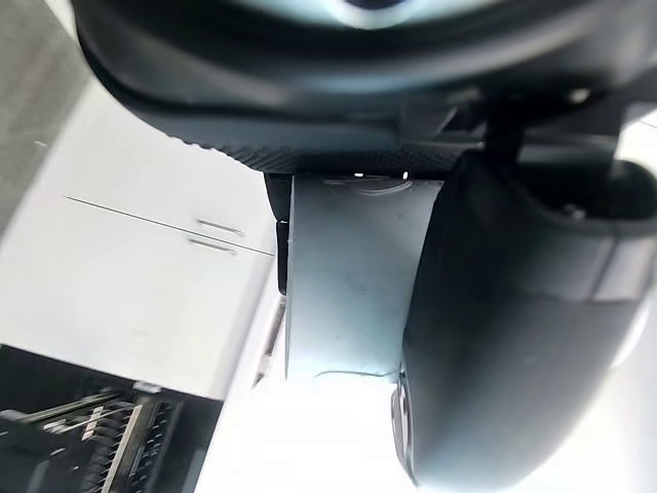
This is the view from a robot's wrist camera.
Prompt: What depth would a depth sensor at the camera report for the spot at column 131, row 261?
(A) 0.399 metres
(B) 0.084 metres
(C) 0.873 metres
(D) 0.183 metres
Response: C

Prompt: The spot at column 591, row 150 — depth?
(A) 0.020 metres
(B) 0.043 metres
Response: B

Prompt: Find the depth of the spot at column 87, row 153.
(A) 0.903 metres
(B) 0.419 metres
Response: A

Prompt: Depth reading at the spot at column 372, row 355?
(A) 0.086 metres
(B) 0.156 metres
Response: A

